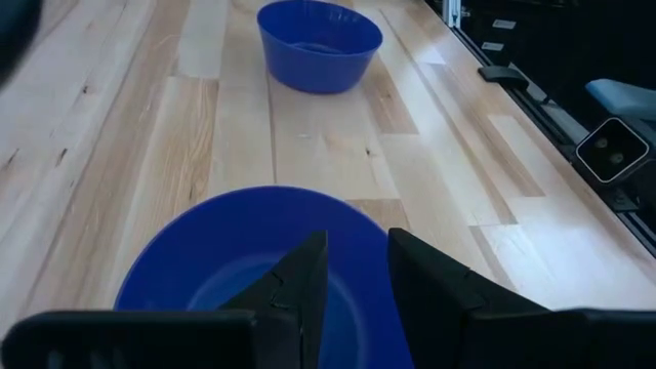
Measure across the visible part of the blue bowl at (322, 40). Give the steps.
Real span ≈ 11.0 cm
Edge pixels: (263, 46), (378, 46)
Span in the image = 378 − 263 = 115 px
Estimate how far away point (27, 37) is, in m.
0.303
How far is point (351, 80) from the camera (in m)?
0.313
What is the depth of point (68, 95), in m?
0.258
